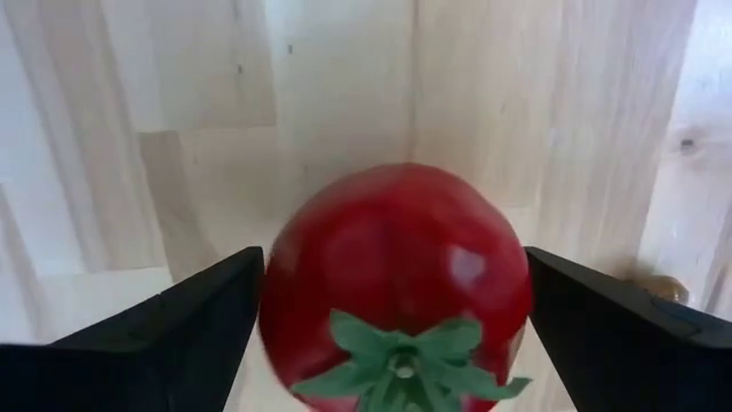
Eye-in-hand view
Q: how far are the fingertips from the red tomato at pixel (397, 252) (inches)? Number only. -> 1.3
